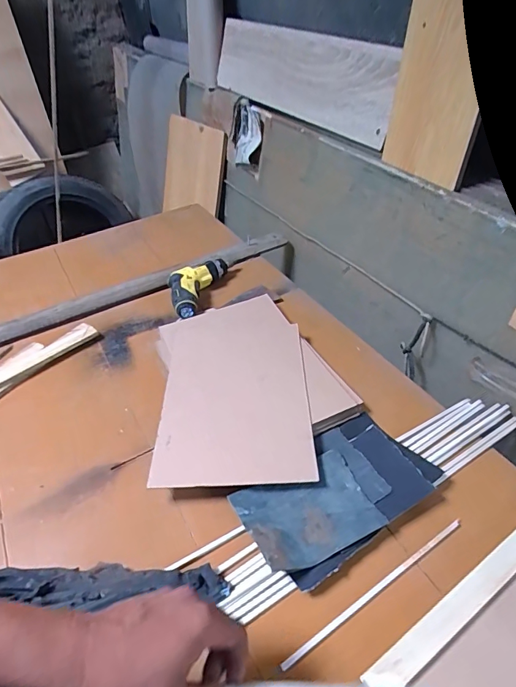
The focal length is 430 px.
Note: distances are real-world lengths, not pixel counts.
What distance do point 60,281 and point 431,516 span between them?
0.915 metres

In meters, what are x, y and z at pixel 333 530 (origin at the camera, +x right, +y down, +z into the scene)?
(0.085, 0.213, 0.485)

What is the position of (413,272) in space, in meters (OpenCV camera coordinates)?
(0.261, -0.119, 0.712)

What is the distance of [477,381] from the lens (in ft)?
2.136

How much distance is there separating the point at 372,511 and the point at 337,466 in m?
0.070

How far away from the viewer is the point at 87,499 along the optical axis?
1.811ft

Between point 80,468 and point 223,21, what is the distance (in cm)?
114.6

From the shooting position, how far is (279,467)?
0.526 metres

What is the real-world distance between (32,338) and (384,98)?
2.447 feet

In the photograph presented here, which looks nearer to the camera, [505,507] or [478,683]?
[478,683]

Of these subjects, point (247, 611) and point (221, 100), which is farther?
point (221, 100)

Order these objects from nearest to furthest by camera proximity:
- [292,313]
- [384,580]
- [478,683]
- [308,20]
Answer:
[478,683], [384,580], [292,313], [308,20]

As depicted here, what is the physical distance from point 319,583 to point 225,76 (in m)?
1.150

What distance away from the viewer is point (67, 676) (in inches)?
10.36

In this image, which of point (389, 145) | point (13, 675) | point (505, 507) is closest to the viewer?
point (13, 675)

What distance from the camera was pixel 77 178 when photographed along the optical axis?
178.4 cm

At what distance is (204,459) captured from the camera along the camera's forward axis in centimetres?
54.4

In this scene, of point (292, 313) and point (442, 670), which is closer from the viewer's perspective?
point (442, 670)

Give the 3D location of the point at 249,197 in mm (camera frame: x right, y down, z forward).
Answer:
(-22, -394, 1149)

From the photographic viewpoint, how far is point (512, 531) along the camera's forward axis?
1.590 ft

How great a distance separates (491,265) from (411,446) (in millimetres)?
276

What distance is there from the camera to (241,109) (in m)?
1.055

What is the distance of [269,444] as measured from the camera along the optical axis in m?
0.557
